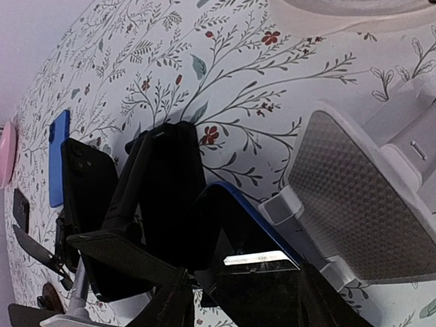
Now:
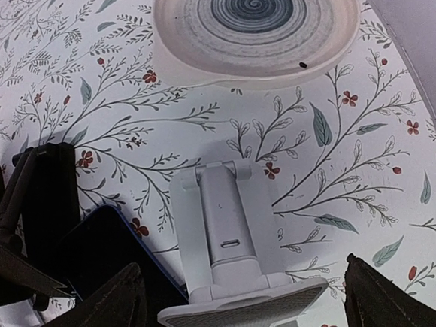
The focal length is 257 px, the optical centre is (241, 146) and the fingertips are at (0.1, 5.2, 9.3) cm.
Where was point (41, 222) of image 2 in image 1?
[163, 209]
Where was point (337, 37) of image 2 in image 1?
out of view
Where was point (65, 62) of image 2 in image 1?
[169, 44]
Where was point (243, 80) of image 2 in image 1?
[379, 20]
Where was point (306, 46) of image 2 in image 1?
out of view
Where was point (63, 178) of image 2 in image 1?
[185, 159]
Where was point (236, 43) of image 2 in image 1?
out of view
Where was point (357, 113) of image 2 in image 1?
out of view
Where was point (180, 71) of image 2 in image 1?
[307, 21]
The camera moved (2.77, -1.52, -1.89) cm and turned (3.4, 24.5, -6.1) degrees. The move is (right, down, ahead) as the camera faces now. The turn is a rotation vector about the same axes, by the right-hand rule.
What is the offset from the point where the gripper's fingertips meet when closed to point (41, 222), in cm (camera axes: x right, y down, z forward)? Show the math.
In image 1: (163, 209)
Lens distortion: too large to triangulate
Depth by eye ≈ 14.4 cm
Right of the camera ≈ -14.8 cm
Down from the camera ≈ 5.6 cm
From the fingertips = (right, down, depth) - fingertips = (-14.8, 5.6, 14.4) - (0.1, 5.2, 9.3) = (-14.9, 0.4, 5.1) cm
Between the fingers? no
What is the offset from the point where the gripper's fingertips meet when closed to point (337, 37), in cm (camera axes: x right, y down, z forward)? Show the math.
In image 1: out of view, so can't triangulate
Depth by eye ≈ 19.3 cm
Right of the camera ≈ 8.1 cm
Down from the camera ≈ -9.3 cm
From the fingertips = (right, down, depth) - fingertips = (8.1, -9.3, 19.3) - (0.1, 5.2, 9.3) = (8.0, -14.5, 10.0) cm
Between the fingers? no
